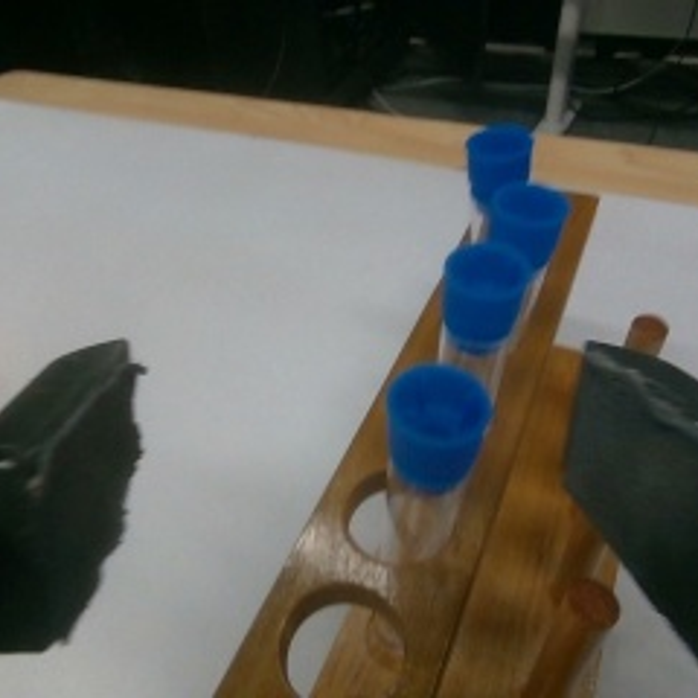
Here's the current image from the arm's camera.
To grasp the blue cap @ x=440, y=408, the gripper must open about 1.5 cm.
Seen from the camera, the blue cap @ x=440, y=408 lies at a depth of 10.3 cm.
